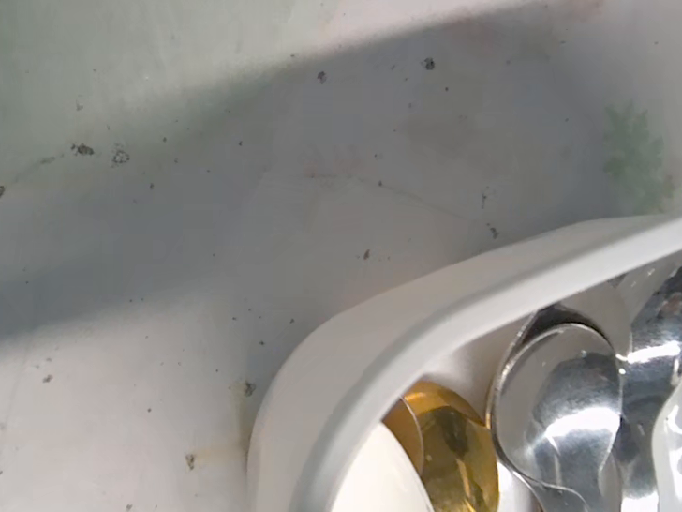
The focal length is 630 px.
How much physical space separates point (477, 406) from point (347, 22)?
10.4cm

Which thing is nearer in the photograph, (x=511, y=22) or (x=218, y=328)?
(x=218, y=328)

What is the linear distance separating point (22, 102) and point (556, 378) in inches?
6.01

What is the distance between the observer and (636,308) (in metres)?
0.194

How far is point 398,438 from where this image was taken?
6.42 inches

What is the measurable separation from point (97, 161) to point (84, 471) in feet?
0.232

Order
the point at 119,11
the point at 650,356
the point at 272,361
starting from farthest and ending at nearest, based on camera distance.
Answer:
1. the point at 650,356
2. the point at 272,361
3. the point at 119,11

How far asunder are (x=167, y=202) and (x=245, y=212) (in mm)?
20

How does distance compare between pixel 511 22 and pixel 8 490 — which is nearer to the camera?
pixel 8 490

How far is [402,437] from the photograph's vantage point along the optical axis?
164mm

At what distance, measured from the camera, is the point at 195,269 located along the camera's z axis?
153mm

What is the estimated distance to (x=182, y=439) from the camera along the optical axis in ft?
0.516

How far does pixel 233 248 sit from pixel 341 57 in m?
0.053

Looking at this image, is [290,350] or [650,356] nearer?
[290,350]

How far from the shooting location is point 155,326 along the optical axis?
0.151m

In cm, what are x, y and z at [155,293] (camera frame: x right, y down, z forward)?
(-4.7, 0.9, 15.0)

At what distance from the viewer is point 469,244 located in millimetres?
183

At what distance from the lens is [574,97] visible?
19.1cm

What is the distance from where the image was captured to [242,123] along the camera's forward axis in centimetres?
15.4

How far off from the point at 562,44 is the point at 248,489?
0.470 ft

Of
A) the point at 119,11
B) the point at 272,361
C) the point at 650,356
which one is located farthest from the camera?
the point at 650,356

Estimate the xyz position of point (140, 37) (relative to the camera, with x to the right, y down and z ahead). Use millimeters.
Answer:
(-47, -48, 142)

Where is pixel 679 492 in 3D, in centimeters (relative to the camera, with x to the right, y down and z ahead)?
(11.0, 7.3, 22.6)
